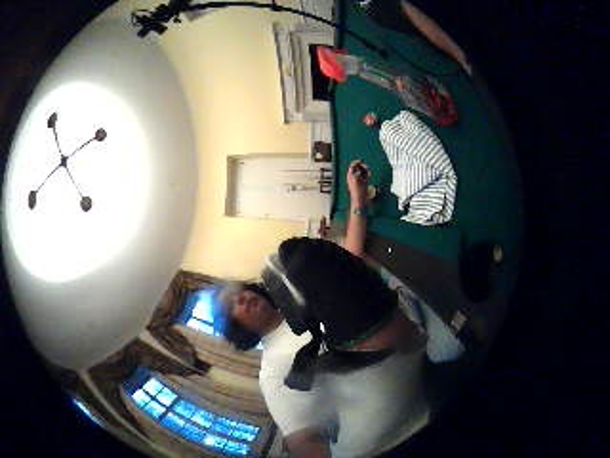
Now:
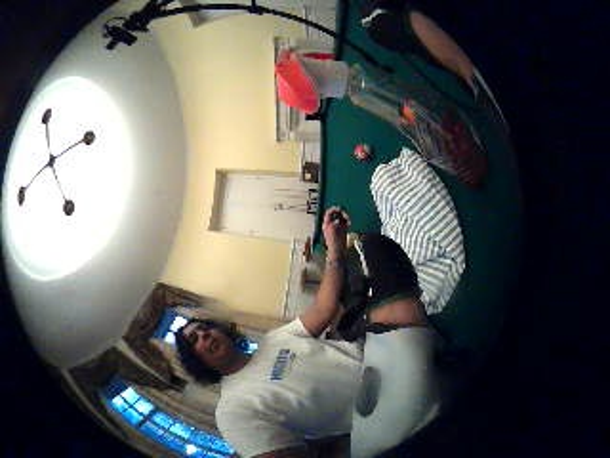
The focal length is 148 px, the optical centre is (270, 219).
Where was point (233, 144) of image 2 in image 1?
[242, 129]
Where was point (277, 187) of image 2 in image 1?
[289, 169]
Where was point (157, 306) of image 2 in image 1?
[179, 292]
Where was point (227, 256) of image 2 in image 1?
[244, 239]
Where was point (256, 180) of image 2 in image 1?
[267, 163]
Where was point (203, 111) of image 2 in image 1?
[208, 101]
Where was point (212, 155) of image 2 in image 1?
[222, 143]
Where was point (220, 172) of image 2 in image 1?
[231, 159]
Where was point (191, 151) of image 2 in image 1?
[200, 141]
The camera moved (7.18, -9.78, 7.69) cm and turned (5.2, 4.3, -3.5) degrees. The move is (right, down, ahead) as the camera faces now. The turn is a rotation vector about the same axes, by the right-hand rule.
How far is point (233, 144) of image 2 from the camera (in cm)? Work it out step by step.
Same point in image 1: (242, 129)
Lens distortion: too large to triangulate
Estimated depth: about 287.8 cm
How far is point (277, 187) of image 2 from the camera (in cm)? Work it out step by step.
Same point in image 1: (289, 169)
Lens distortion: small
Corrected for the turn = (289, 169) rotated by (-5.2, -4.3, 3.5) degrees = (280, 185)
Shift in x = 280 - 277 = 3 px, too small to triangulate
Estimated depth: about 318.8 cm
